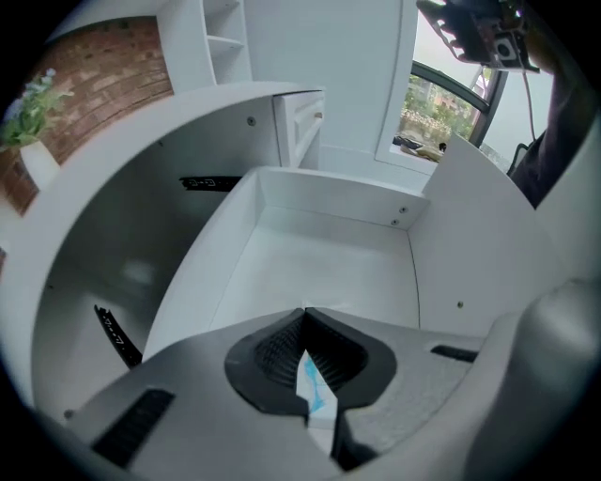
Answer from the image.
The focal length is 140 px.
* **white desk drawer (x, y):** (324, 268)
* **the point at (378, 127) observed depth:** 789 millimeters
